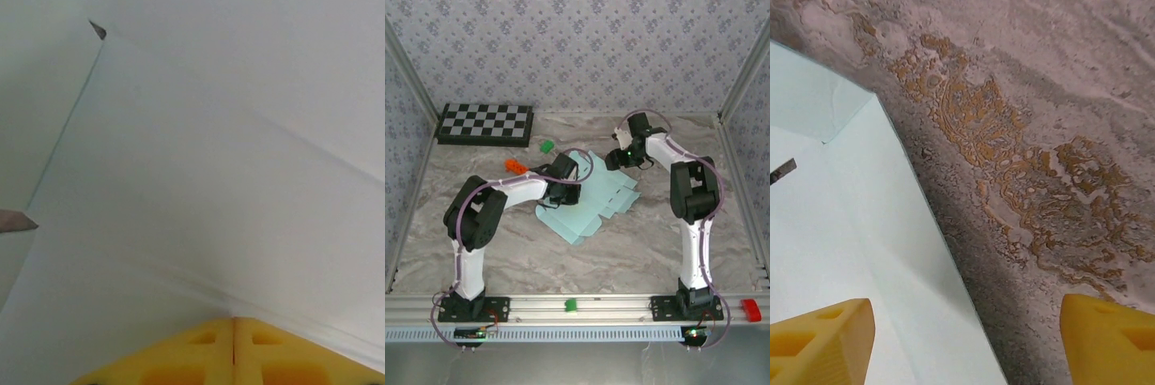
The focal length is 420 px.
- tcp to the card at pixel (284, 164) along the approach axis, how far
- 21 mm.
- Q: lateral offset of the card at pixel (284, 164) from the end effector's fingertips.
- 12 mm to the right.
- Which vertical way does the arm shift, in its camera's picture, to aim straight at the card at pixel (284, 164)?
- Up.
